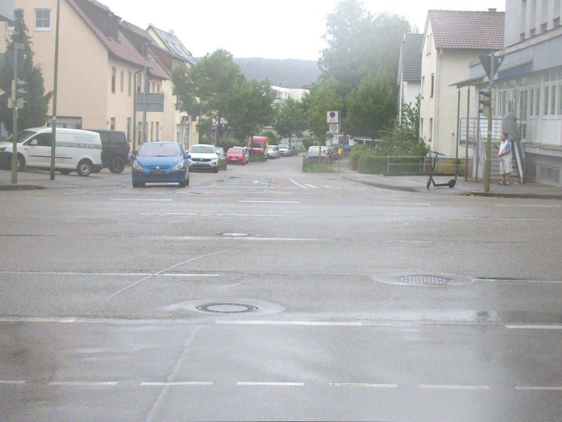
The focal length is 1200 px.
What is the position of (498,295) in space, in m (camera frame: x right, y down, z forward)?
(2.66, 1.02, 14.70)

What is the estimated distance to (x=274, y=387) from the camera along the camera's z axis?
30.5 feet

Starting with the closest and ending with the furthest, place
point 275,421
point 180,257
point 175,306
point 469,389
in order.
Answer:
point 275,421 < point 469,389 < point 175,306 < point 180,257

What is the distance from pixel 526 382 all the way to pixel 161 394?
112 inches

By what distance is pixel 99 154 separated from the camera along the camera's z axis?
4807cm

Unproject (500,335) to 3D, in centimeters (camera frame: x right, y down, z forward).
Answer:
(218, 123, 1196)

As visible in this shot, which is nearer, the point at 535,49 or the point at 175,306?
the point at 175,306

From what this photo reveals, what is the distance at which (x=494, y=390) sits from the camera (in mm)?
9032

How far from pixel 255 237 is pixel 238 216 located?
3.88 m

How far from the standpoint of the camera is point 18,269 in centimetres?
1632

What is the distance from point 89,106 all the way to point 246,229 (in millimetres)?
45571

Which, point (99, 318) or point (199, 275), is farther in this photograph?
point (199, 275)

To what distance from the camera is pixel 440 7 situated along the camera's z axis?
77.8 metres

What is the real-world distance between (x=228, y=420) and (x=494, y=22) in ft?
234

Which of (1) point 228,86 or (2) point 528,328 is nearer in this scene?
(2) point 528,328

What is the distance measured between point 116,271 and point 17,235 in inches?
207

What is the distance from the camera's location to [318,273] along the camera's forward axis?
1637cm

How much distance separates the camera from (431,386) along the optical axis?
916cm

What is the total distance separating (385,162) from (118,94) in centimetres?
1850

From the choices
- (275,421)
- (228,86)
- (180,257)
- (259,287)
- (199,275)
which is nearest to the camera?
(275,421)

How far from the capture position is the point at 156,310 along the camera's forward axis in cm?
1336

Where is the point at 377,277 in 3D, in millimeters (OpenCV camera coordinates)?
(1270, 880, 15929)

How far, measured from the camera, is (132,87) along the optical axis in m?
72.0
